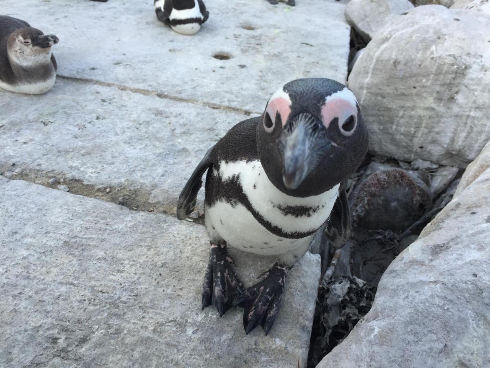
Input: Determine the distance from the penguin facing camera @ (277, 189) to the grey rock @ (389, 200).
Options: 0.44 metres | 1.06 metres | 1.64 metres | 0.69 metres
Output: 0.69 metres
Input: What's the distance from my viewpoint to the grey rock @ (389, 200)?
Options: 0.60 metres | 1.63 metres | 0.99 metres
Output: 1.63 metres
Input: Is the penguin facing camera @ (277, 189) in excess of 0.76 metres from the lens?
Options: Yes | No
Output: Yes
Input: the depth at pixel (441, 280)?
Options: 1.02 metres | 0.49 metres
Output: 1.02 metres
